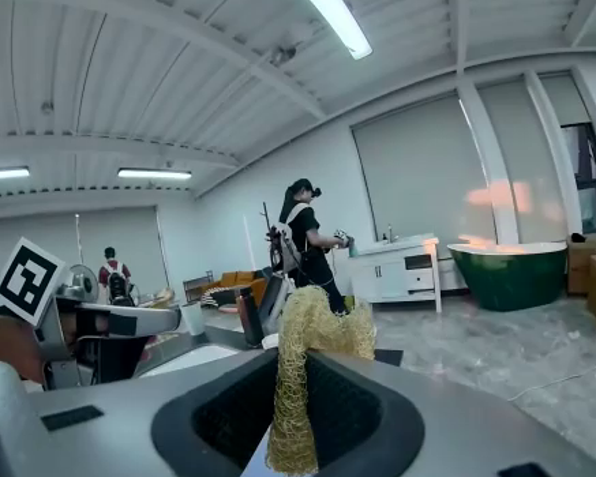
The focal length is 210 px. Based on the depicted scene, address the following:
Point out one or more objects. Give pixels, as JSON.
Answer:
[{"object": "yellow mesh scrubber", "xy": [302, 370]}]

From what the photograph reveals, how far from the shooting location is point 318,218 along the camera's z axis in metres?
3.144

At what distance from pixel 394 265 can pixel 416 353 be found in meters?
0.989

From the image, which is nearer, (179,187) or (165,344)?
(165,344)

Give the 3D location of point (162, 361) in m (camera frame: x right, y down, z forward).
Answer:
(-0.431, 0.390, 0.520)

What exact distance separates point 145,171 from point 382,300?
3645 mm

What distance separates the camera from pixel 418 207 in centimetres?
245.0

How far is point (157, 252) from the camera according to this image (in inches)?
160.25

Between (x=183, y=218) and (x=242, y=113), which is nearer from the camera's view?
(x=242, y=113)

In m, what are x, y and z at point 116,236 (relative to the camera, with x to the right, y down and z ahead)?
(-3.724, -0.089, 3.415)

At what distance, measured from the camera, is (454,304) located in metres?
1.878

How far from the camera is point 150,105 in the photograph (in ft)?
5.979

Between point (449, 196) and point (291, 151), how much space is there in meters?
2.459

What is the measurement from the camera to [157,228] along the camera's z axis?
13.565ft

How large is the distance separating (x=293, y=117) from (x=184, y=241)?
11.843ft

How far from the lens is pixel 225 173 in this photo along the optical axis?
13.117ft

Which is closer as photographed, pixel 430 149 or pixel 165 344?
pixel 165 344

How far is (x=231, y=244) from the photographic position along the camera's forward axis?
13.994 feet
